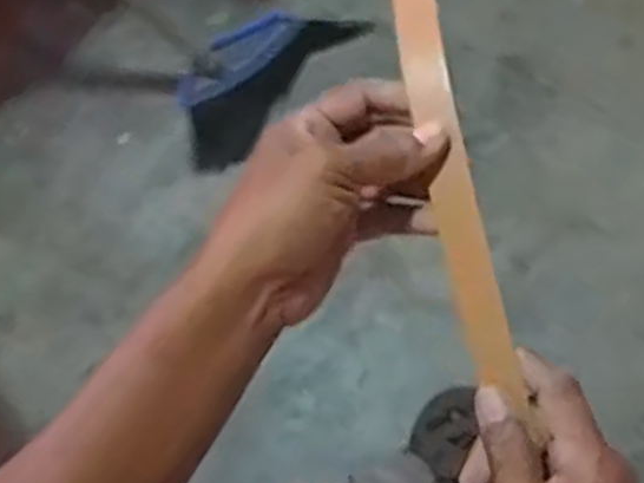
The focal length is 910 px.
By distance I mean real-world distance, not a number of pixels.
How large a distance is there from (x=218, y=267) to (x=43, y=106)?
4.353 ft

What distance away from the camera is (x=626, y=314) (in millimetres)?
1509

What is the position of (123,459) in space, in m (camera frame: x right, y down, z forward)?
(-0.088, 0.098, 0.420)

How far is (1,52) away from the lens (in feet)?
5.676

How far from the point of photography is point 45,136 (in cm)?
163.8

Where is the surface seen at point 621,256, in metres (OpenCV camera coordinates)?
(0.514, 0.026, 1.521)

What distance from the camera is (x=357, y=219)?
47.7cm

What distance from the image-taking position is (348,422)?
151.1 cm

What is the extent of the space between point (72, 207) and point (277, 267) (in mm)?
1290

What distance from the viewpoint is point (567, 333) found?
59.22 inches

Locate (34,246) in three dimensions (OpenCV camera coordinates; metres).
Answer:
(-0.499, 0.006, 1.632)

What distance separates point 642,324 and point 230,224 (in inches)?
49.08

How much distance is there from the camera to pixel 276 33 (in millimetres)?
1584

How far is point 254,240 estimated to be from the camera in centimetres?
41.3

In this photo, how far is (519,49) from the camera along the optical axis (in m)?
1.686
